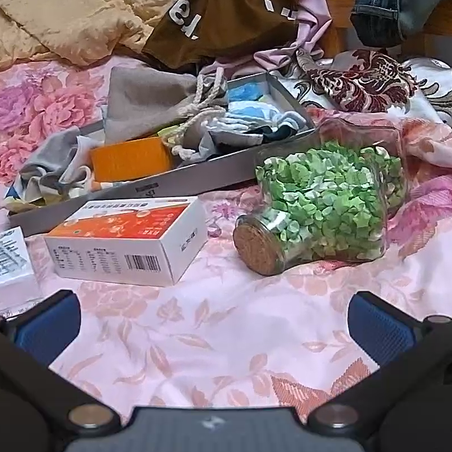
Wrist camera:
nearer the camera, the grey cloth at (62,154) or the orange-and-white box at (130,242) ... The orange-and-white box
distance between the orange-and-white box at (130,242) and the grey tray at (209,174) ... 130 mm
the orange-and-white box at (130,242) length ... 148 mm
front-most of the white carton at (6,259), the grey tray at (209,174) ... The white carton
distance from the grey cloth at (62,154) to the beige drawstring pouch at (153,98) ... 133 mm
